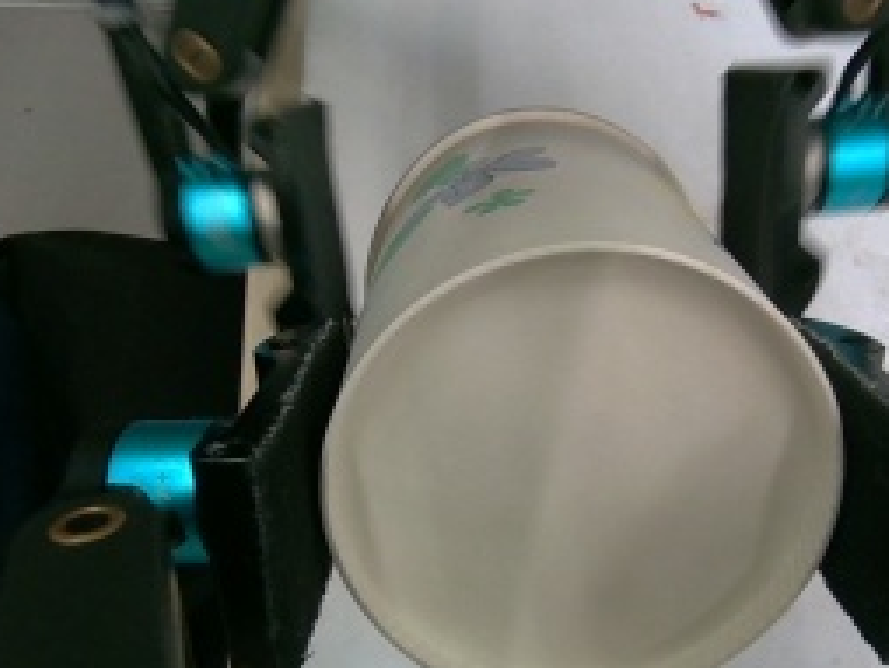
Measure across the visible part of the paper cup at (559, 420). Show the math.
Physical span ~ 5.3 cm
Edge pixels: (351, 586), (743, 275)
Span in the image = sqrt((743 - 351)**2 + (586 - 275)**2) = 500 px
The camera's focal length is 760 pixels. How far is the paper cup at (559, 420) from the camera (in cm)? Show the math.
Distance = focal length * physical span / span in the image = 760 * 5.3 / 500 = 8.1 cm
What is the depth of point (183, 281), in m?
0.332
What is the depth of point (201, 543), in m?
0.077
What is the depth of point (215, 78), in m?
0.109
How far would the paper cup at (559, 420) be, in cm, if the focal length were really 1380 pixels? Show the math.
Distance = focal length * physical span / span in the image = 1380 * 5.3 / 500 = 14.6 cm
